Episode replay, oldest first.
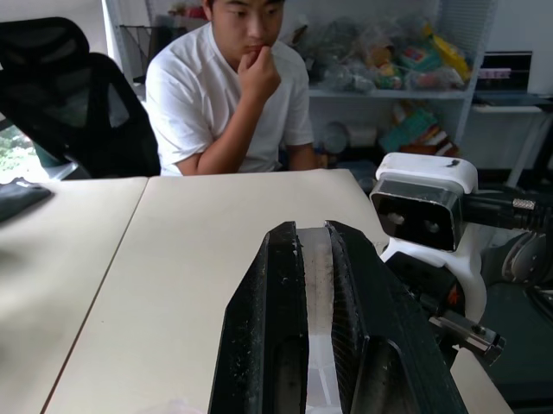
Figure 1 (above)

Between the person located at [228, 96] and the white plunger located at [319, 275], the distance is 82.8 centimeters.
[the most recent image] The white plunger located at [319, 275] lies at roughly 8.4 centimeters from the camera.
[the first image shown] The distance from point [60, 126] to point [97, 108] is 14.3 centimeters.
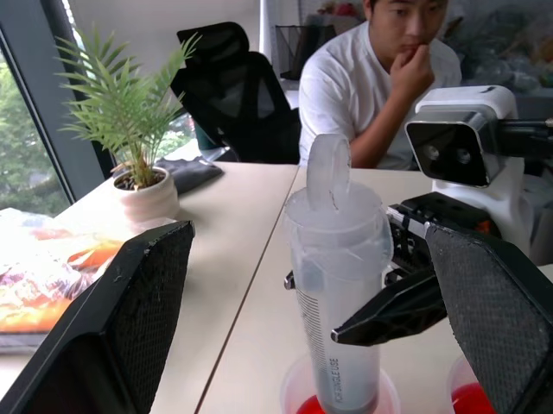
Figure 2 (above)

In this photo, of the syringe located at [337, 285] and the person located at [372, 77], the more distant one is the person.
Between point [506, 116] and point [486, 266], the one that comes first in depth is point [486, 266].
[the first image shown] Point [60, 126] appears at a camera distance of 109.4 centimeters.
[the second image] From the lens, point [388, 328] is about 13.9 centimeters away.
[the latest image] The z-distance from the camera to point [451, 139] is 16.5 centimeters.
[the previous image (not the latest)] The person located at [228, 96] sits 84.5 centimeters from the camera.
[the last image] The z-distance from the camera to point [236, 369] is 32.6 centimeters.
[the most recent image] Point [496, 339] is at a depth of 7.2 centimeters.
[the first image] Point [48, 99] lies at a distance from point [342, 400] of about 130.5 centimeters.
